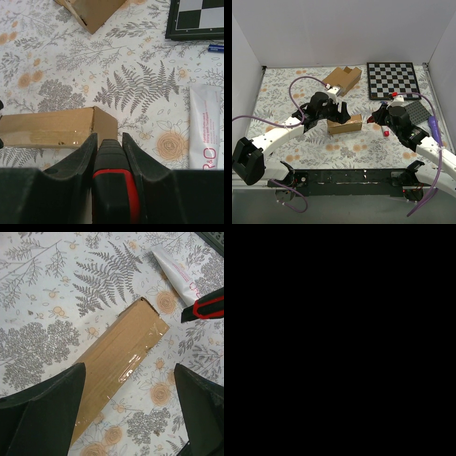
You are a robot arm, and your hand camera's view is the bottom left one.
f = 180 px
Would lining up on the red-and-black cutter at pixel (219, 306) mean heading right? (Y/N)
Y
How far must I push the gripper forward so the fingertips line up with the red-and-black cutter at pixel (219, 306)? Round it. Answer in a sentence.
The approach depth from the fingertips to the red-and-black cutter at pixel (219, 306) is about 8 cm.
